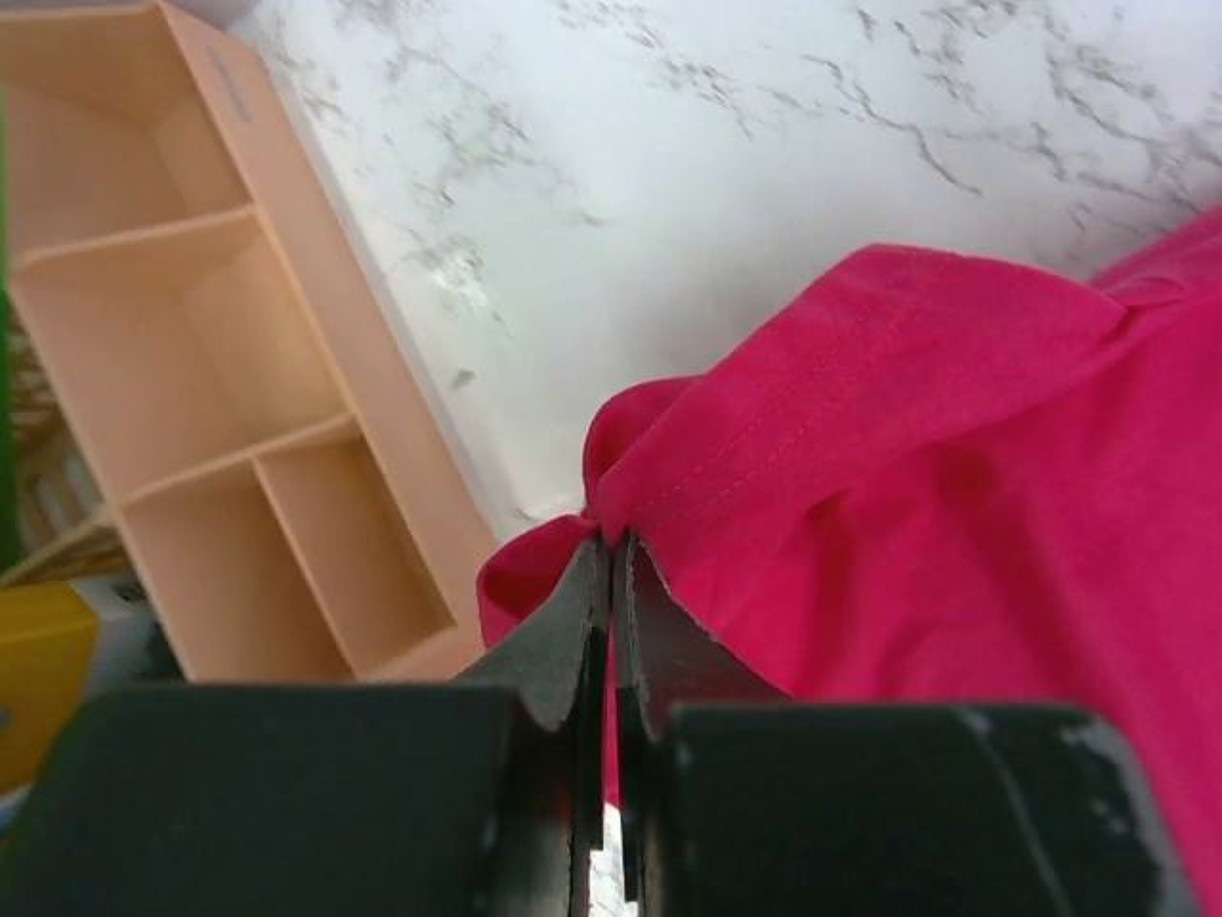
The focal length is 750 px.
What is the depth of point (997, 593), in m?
0.228
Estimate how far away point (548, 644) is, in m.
0.091
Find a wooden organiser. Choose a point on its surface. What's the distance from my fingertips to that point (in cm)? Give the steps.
Where the fingertips would meet: at (613, 555), depth: about 14.9 cm
Wooden organiser: at (291, 507), depth: about 24.2 cm
Forward = object depth - fingertip depth = 24.2 - 14.9 = 9.3 cm
Right of the fingertips: about -10.5 cm
Down from the fingertips: about -0.4 cm
Distance = sqrt(forward^2 + right^2 + down^2) = sqrt(9.3^2 + (-10.5)^2 + (-0.4)^2) = 14.0 cm
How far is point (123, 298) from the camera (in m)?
0.254
